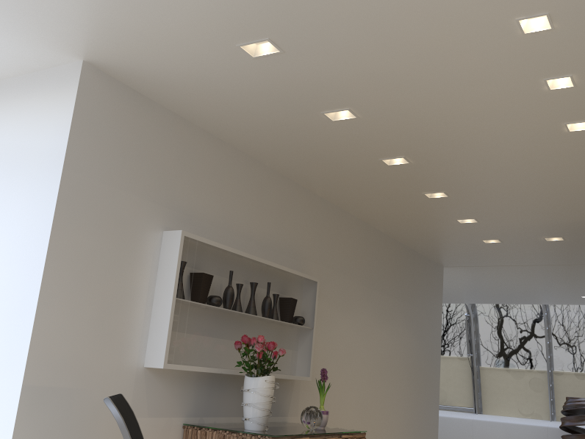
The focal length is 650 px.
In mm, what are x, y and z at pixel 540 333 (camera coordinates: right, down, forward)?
(5215, 2396, 13494)

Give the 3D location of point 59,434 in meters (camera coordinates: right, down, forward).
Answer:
(-1.32, 1.22, 3.77)

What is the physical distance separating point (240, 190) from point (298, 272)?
935 mm

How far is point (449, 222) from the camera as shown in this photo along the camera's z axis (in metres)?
7.01

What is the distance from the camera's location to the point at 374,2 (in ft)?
10.3

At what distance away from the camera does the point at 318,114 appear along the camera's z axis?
4508mm

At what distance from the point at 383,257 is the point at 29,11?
511 centimetres

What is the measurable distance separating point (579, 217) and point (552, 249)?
1541 mm

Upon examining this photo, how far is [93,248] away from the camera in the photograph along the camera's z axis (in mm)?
4048

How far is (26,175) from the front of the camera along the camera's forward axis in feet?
13.3

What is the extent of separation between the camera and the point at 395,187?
5964 millimetres

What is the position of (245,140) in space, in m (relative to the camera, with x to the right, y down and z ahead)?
(-0.37, -0.62, 5.14)

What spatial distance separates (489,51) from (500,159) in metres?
1.72

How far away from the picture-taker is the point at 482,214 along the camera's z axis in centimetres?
658

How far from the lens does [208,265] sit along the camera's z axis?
4701mm

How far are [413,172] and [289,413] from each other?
94.1 inches

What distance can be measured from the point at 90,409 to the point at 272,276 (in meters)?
1.88

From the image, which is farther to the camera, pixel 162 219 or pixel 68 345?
pixel 162 219

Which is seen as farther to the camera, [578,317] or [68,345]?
[578,317]

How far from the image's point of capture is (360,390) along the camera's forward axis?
7.02 meters

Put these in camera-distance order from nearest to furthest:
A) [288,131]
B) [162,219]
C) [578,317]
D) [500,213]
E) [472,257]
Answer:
[162,219] → [288,131] → [500,213] → [472,257] → [578,317]

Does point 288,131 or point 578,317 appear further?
point 578,317

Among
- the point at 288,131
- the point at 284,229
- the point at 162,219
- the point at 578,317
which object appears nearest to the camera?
the point at 162,219
